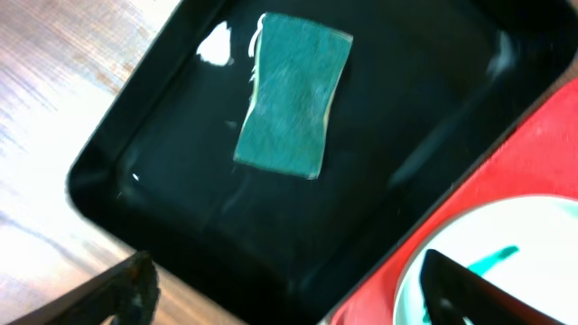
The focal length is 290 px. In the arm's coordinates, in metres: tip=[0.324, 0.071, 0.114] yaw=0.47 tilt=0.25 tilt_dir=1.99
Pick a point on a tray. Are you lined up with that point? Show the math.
Tray: pixel (272, 238)
Going straight down, the gripper lands at: (286, 176)
Gap right in the image: about -0.010 m
Gap up in the image: about -0.051 m
Image right, in the arm's axes = (cos(yaw), sin(yaw)) = (cos(0.47), sin(0.47)) = (0.892, 0.453)
Image up, in the arm's axes = (-sin(yaw), cos(yaw)) = (-0.453, 0.892)
Move = gap right * image right + gap up * image up = -0.010 * (0.892, 0.453) + (-0.051) * (-0.453, 0.892) = (0.014, -0.050) m
Target = tip + move = (0.324, 0.071) + (0.014, -0.050) = (0.338, 0.021) m
Distance to move = sqrt(0.014^2 + (-0.050)^2) = 0.052 m
Lined up (within 0.02 m)? 0.052 >= 0.02, so no
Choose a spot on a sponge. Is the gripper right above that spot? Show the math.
Sponge: pixel (303, 49)
Going straight down, the gripper lands at: (286, 176)
Gap right in the image: about 0.009 m
Gap up in the image: about 0.082 m
Image right, in the arm's axes = (cos(yaw), sin(yaw)) = (cos(0.47), sin(0.47)) = (0.892, 0.453)
Image up, in the arm's axes = (-sin(yaw), cos(yaw)) = (-0.453, 0.892)
Move = gap right * image right + gap up * image up = 0.009 * (0.892, 0.453) + 0.082 * (-0.453, 0.892) = (-0.029, 0.077) m
Target = tip + move = (0.324, 0.071) + (-0.029, 0.077) = (0.295, 0.148) m
Distance to move = sqrt((-0.029)^2 + 0.077^2) = 0.082 m
Lined up (within 0.02 m)? 0.082 >= 0.02, so no
